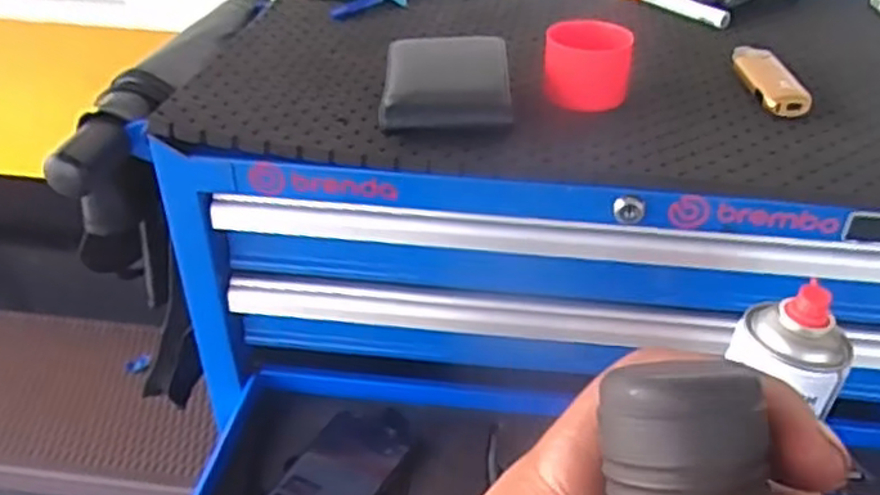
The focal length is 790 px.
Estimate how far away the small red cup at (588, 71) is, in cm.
60.7
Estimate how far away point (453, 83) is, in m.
0.56
